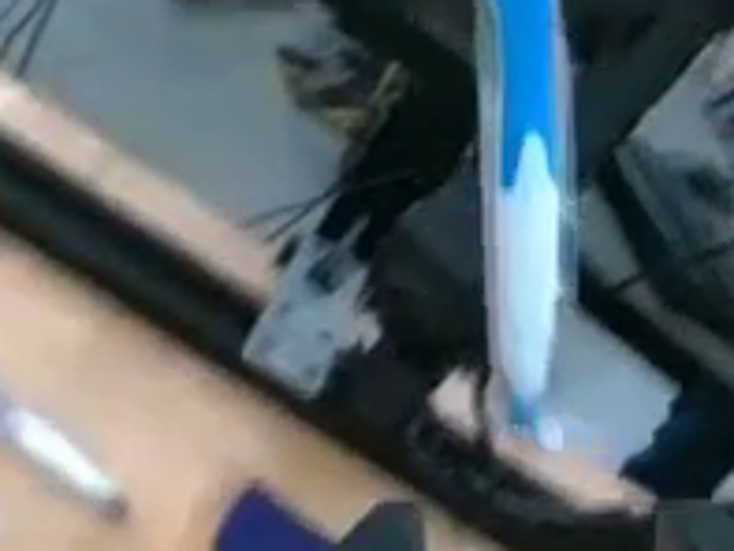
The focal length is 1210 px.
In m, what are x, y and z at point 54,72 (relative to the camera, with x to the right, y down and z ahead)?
(-0.762, -0.493, 3.012)

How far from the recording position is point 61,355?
0.625 metres

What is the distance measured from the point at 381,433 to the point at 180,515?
0.537 feet

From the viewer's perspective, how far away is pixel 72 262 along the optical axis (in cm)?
69.0

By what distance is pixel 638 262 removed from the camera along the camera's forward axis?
1125 mm

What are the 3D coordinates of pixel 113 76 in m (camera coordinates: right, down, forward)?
(-0.654, -0.514, 3.192)

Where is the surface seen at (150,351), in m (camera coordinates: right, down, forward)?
(-0.119, 0.043, 0.675)

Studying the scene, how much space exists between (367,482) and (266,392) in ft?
0.255

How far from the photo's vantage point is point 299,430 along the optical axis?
0.695 m

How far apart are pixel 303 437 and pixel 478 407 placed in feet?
0.449

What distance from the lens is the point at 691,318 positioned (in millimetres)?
1076

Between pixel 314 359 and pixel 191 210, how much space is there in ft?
0.542

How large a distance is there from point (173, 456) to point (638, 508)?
0.951ft

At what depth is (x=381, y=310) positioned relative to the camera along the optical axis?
0.707 meters

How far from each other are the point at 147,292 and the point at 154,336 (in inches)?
1.03

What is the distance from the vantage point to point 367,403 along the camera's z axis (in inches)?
27.91

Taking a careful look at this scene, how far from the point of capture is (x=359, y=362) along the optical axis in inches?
28.79

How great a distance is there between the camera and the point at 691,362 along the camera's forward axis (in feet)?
3.553
